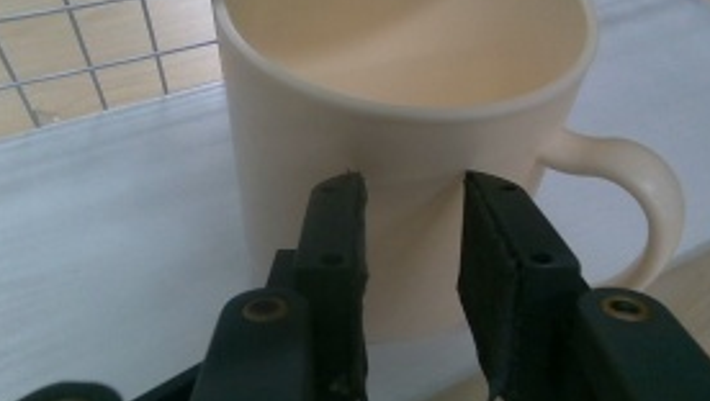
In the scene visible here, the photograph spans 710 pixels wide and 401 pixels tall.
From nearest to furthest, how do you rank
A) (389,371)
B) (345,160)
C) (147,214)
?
(345,160)
(389,371)
(147,214)

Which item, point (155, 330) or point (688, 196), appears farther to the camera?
point (688, 196)

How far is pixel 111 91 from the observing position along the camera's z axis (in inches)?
9.78

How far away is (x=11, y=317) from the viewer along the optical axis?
6.51 inches

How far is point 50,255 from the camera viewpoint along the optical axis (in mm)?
179

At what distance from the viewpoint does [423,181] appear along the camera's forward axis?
0.098 meters

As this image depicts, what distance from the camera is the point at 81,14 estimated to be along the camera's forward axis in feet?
0.953

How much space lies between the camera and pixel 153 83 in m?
0.253

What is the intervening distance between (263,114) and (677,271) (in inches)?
7.09

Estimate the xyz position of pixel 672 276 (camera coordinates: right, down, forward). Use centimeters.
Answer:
(11.8, 2.8, 20.7)

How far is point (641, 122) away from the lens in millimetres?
236

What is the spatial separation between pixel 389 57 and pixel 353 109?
101 millimetres

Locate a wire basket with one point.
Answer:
(9, 19)

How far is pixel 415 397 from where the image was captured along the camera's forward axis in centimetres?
16.0

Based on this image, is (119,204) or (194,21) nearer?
(119,204)

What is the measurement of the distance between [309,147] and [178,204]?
11.1 cm

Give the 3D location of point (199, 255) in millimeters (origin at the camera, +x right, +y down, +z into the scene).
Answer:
(-50, 18, 182)

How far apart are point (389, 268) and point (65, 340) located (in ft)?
0.330

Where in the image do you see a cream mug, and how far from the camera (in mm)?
(407, 42), 179 mm
